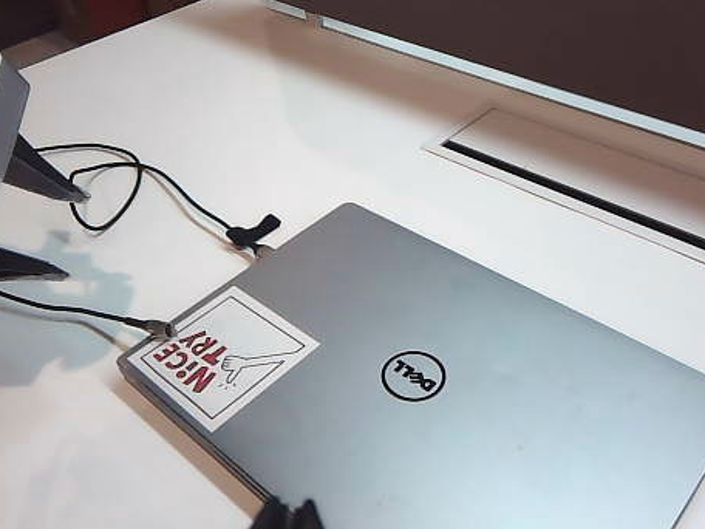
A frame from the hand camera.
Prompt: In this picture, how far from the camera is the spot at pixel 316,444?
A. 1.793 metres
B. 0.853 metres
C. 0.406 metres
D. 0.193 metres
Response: C

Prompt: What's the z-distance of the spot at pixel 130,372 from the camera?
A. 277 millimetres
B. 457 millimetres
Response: B

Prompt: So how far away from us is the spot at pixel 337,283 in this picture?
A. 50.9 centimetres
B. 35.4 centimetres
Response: A

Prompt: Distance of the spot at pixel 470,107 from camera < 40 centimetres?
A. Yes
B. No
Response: B

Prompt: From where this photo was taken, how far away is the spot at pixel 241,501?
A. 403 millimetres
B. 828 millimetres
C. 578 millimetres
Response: A

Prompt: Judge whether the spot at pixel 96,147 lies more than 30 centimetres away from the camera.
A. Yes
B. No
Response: A

